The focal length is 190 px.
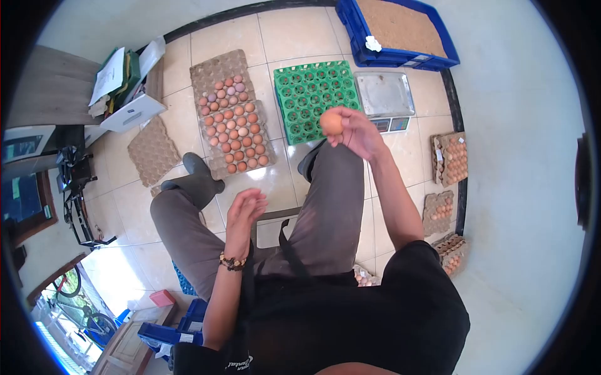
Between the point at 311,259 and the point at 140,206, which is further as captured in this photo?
the point at 140,206

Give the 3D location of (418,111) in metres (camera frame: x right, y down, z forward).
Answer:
(0.766, -0.441, 0.962)

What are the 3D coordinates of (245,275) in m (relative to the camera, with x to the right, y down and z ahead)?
(-0.113, 0.212, 0.387)

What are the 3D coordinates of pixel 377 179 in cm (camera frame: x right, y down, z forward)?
(17.4, -0.5, 38.5)

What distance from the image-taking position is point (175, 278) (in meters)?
0.938

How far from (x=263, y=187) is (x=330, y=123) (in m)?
0.650

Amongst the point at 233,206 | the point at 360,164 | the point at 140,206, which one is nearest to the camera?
the point at 233,206

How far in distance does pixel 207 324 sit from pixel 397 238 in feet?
1.467

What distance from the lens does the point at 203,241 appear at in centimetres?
42.0

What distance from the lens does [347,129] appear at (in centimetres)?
38.3

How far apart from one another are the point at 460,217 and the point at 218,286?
5.235 feet

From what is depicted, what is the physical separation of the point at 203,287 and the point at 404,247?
1.505 feet

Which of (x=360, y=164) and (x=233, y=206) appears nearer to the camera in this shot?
(x=233, y=206)

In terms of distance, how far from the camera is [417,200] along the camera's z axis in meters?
1.033

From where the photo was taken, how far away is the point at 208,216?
3.038ft

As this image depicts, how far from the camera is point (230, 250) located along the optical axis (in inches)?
13.04

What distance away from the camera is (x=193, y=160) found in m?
0.832

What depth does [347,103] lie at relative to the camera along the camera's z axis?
0.642 m

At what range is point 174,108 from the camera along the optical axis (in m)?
0.822

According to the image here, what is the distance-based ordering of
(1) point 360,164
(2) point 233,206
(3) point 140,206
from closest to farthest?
(2) point 233,206
(1) point 360,164
(3) point 140,206

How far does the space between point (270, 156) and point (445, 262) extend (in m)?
1.265

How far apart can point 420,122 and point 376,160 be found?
89.4cm
